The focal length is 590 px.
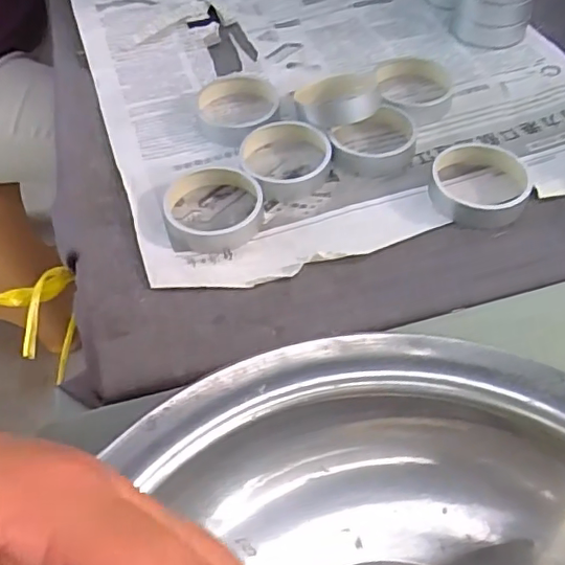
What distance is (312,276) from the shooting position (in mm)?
367

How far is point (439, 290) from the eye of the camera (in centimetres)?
36.2

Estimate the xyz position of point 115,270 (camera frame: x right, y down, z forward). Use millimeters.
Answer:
(-107, -8, 378)

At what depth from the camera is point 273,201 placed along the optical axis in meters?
0.407

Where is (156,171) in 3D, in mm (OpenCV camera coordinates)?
(-92, -82, 430)

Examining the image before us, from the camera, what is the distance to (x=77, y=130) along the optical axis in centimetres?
46.0

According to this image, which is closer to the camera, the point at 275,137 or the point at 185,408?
the point at 185,408

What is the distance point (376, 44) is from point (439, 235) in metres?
0.215

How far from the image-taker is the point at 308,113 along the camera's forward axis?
427mm

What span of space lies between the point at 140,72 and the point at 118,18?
0.075 m

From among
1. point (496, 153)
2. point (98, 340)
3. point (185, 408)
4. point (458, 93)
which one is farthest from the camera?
point (458, 93)

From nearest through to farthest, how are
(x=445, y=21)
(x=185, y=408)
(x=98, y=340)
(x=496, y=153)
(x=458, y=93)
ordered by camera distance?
(x=185, y=408) < (x=98, y=340) < (x=496, y=153) < (x=458, y=93) < (x=445, y=21)

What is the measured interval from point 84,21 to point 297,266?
1.071 ft

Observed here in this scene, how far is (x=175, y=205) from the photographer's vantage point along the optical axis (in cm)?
40.7

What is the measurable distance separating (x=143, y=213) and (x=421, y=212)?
186mm

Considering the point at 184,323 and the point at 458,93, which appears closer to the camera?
the point at 184,323

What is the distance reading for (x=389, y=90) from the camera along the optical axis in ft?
1.558

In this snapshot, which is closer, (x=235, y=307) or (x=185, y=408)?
(x=185, y=408)

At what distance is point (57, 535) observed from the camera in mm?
129

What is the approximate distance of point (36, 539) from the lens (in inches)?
5.09

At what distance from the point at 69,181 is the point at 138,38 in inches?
6.58

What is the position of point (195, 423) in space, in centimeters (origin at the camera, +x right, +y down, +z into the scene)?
(-3.8, 6.1, 25.4)

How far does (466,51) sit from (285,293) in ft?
0.937
